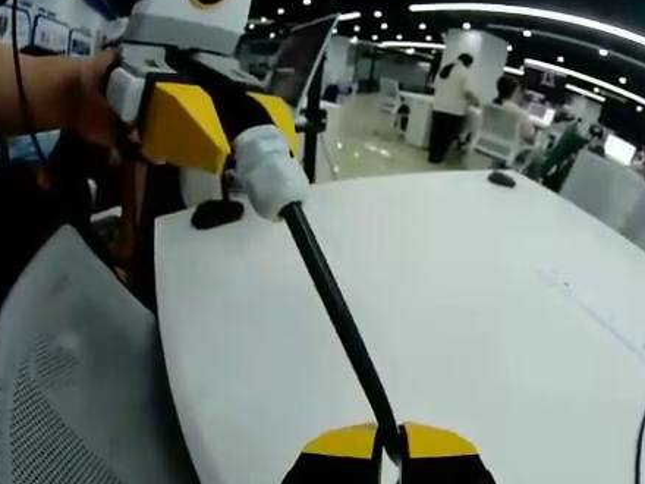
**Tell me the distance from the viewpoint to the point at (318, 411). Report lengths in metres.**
about 0.25 metres

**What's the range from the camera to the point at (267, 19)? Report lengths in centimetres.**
about 487 centimetres

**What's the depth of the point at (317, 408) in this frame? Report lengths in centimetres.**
about 26 centimetres

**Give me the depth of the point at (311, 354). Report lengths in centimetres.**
about 31 centimetres

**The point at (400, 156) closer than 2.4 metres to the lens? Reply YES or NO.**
NO

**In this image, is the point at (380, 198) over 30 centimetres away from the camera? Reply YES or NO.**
YES

